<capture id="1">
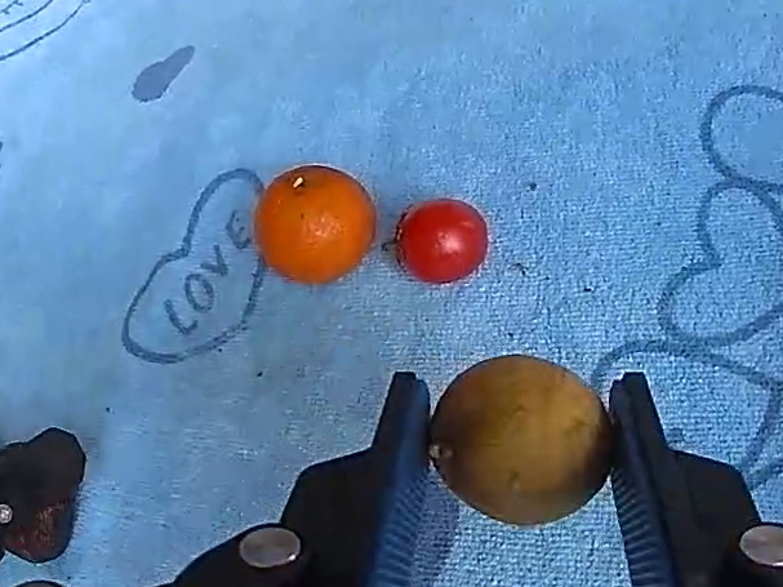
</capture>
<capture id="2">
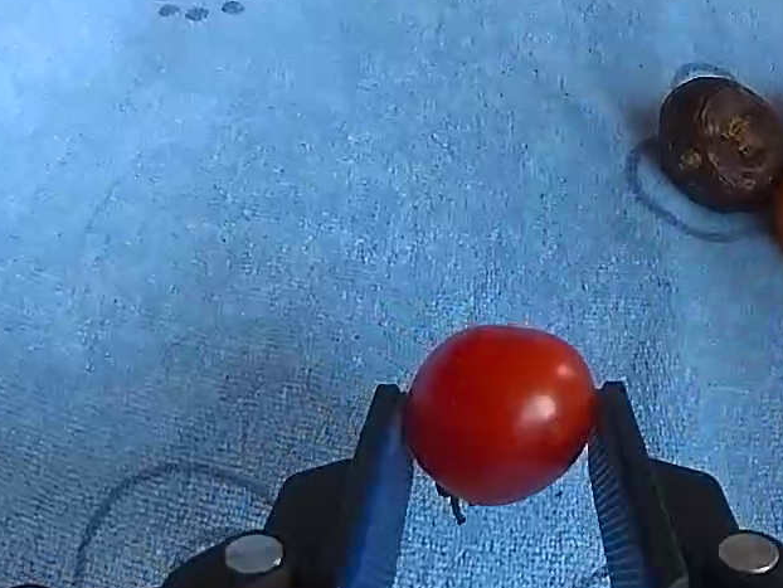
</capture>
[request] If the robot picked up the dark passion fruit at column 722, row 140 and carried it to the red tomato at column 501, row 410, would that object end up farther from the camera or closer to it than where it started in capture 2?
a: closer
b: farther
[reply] a
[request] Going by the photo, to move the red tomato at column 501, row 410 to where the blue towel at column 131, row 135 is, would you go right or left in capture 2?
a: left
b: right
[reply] a
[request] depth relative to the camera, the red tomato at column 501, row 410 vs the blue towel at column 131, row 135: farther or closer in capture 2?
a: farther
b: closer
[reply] b
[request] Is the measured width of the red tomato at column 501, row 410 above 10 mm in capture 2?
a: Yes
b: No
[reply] a
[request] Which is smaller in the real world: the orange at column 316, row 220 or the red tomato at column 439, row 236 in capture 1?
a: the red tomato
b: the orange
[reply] a
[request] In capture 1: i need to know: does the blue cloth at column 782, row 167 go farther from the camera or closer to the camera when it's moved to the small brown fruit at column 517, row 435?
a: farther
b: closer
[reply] b
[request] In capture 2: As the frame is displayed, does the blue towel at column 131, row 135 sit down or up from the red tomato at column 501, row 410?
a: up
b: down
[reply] a
